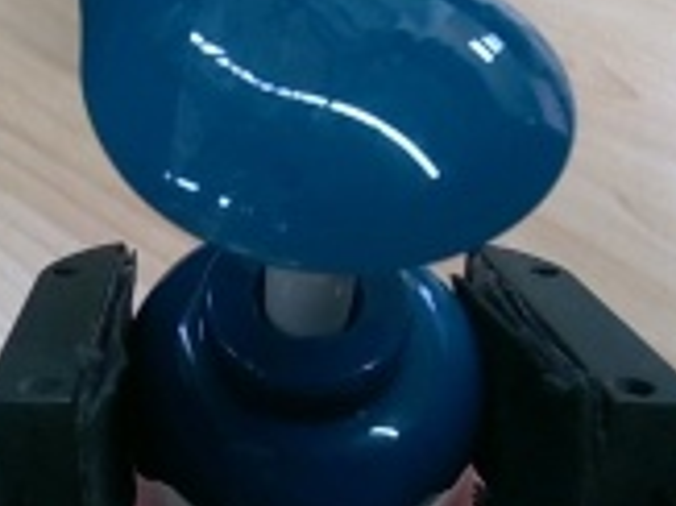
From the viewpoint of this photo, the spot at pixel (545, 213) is 304 mm away.
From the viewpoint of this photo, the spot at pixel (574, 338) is 83 mm away.
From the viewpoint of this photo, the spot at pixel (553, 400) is 79 mm away.
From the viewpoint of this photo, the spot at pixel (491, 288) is 96 mm away.
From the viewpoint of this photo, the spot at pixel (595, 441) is 75 mm away.
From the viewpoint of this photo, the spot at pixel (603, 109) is 336 mm away.
